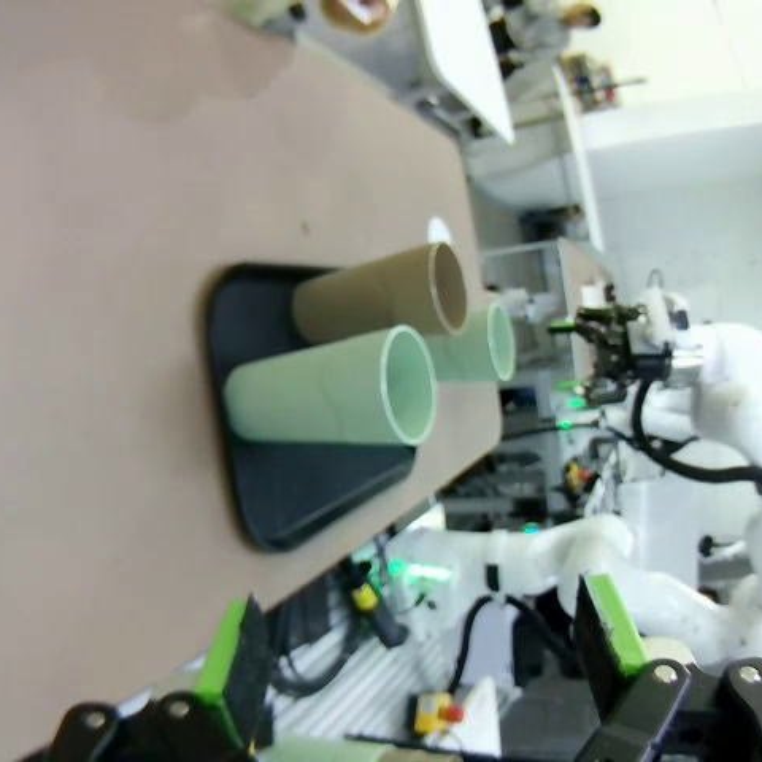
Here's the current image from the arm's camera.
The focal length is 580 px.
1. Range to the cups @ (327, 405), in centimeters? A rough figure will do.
41 cm
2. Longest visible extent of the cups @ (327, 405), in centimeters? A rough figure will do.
17 cm
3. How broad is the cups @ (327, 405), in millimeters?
75 mm
